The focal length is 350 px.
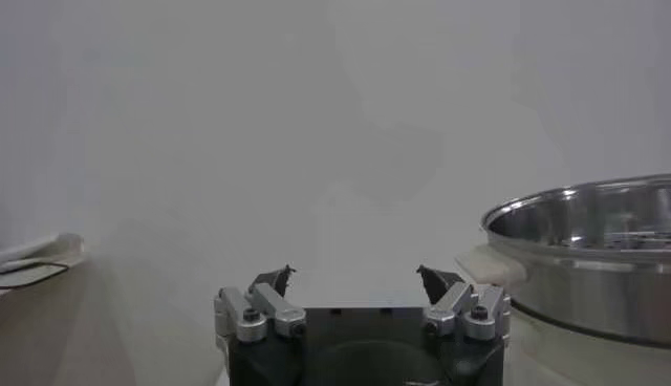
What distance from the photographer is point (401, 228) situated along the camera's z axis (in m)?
0.645

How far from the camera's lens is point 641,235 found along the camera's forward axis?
1.378 ft

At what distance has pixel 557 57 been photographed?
2.037 ft

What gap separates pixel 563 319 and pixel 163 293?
24.65 inches

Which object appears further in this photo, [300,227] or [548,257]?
[300,227]

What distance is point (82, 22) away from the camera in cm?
56.2

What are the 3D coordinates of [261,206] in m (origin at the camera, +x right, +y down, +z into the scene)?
(-0.137, 0.021, 0.622)

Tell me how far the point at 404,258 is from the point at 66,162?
2.052 ft

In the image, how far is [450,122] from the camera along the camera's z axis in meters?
0.623

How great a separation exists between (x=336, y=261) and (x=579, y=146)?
0.508 metres

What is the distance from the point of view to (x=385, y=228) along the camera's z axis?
2.110 feet

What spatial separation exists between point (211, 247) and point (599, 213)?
60.2 cm

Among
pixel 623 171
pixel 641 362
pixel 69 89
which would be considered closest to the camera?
pixel 641 362

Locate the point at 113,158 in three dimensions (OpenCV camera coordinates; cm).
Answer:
(-38.9, -6.2, 59.6)

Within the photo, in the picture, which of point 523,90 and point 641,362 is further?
point 523,90

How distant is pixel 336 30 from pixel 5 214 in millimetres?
661

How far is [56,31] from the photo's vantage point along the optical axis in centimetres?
56.2

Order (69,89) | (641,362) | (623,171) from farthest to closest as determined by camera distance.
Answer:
(623,171) > (69,89) > (641,362)

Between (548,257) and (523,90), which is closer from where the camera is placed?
(548,257)

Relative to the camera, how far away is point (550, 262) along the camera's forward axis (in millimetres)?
283

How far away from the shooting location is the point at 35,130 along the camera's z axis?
0.582 metres

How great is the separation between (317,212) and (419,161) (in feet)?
0.686

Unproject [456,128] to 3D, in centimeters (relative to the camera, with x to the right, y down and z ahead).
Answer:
(21.6, -11.9, 62.5)
